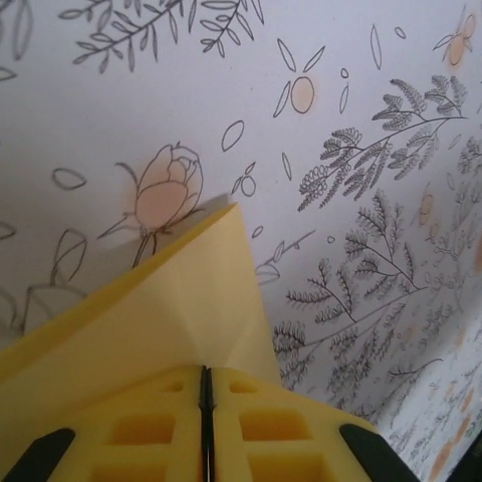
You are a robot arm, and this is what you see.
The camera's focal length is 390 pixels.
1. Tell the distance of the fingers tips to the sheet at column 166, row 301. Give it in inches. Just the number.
0.9
